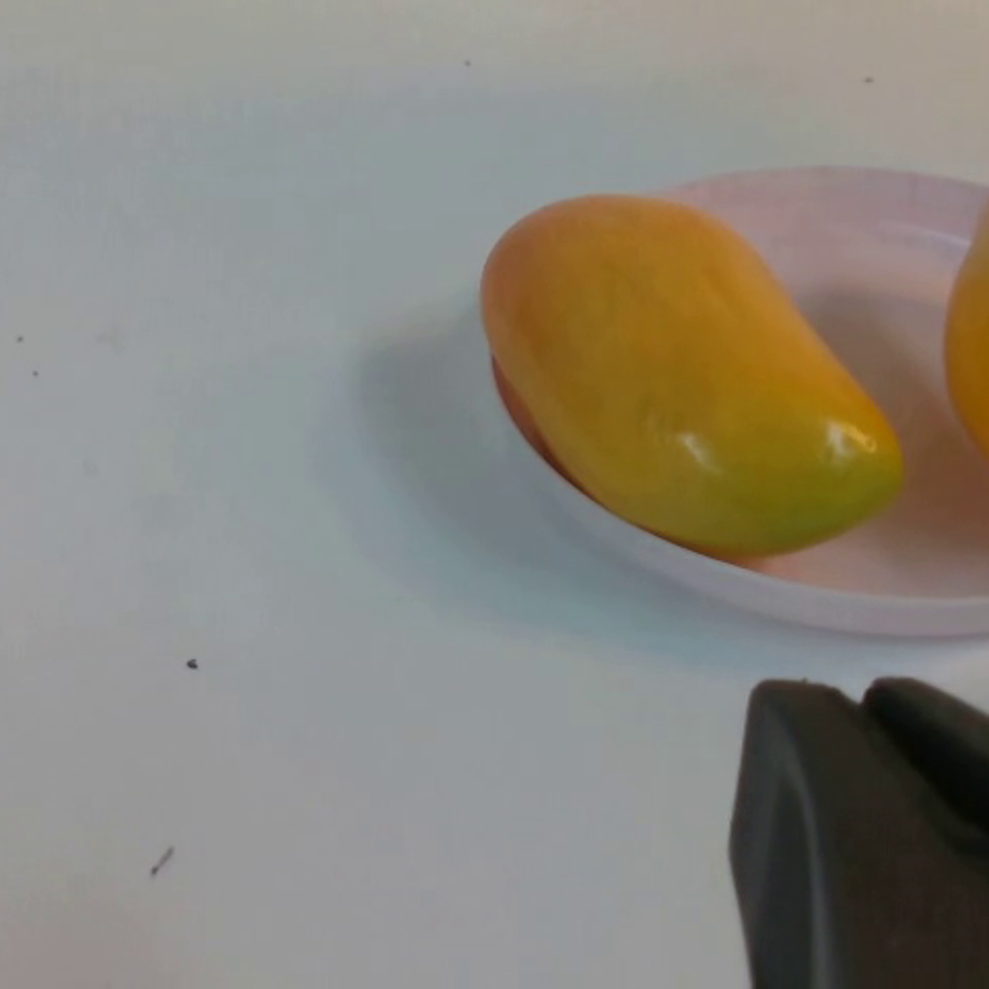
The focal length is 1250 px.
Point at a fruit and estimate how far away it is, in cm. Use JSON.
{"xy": [656, 355], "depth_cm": 27.0}
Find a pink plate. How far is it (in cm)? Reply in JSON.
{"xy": [868, 246], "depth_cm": 38.2}
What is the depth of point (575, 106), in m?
0.485
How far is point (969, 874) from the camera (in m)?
0.080
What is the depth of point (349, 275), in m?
0.409
